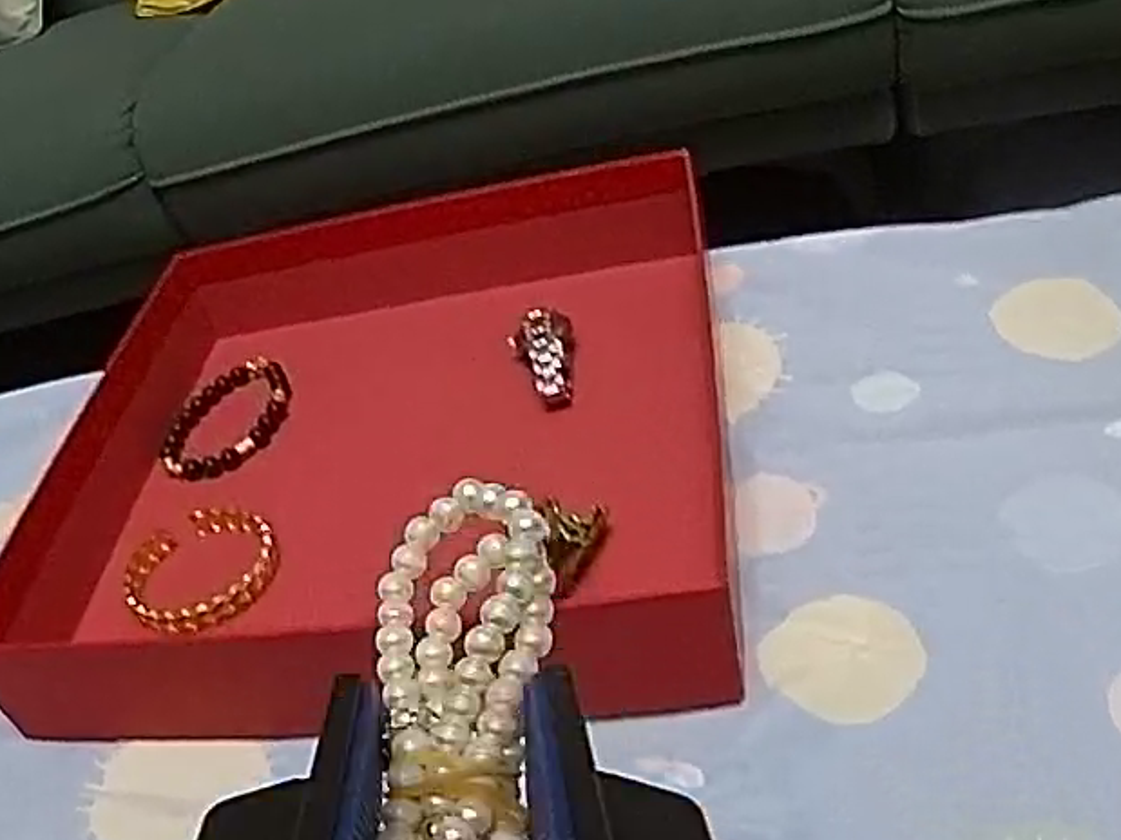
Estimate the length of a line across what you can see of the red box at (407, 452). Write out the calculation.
Physical size ≈ 24.8 cm
Endpoints: (40, 482), (722, 428)
Apparent size = √((722 - 40)² + (482 - 428)²) = 684 px
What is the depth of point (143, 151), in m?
1.022
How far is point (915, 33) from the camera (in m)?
0.846
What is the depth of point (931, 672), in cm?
27.3
